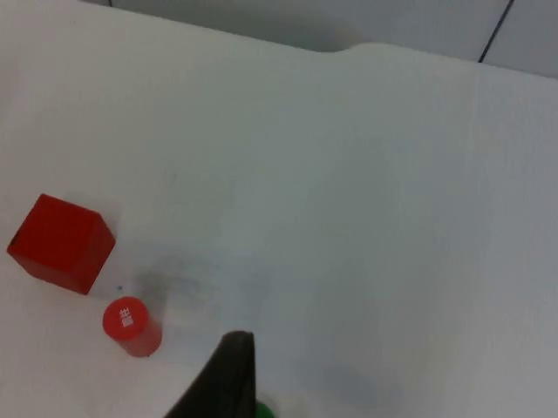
Is the red block near (63, 244)'s width bigger than 1 inch? -> yep
